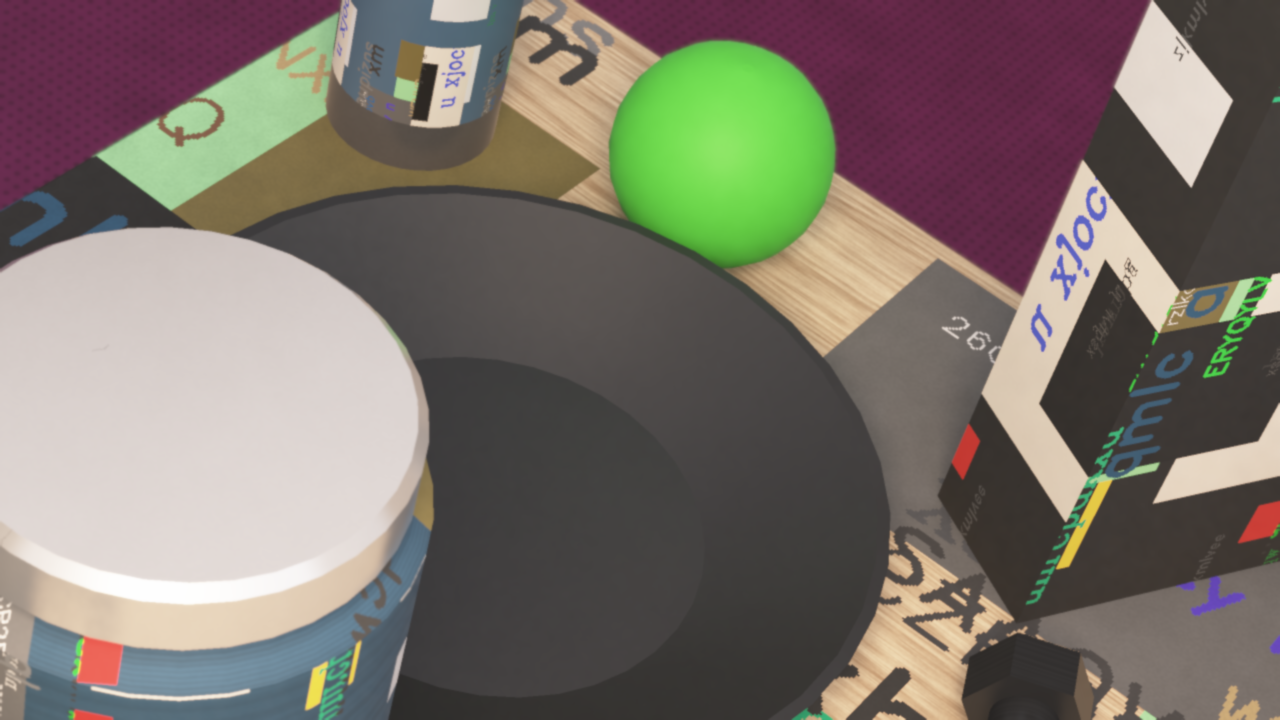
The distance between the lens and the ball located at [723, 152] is 63.3 centimeters.
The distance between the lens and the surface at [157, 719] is 39.1 centimeters.
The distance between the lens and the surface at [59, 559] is 37.6 centimeters.
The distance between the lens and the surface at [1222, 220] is 52.1 centimeters.
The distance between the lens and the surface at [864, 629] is 56.8 centimeters.
